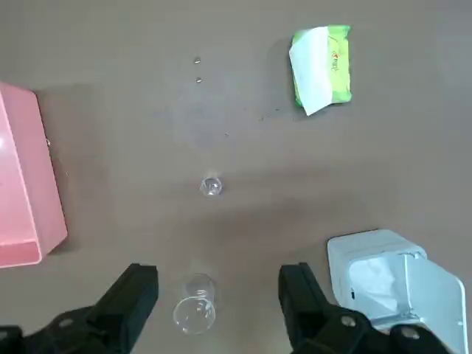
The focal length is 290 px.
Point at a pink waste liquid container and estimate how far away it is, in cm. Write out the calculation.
Position in the image: (28, 149)
Edge pixels: (33, 94), (33, 263)
Size in pixels = 263 - 94 = 169 px
Physical size ≈ 31.7 cm
Distance = focal length · physical size / size in pixels = 290 · 31.7 / 169 = 54.4 cm
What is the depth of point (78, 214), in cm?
59.3
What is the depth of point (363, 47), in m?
0.552
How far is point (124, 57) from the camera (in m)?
0.544
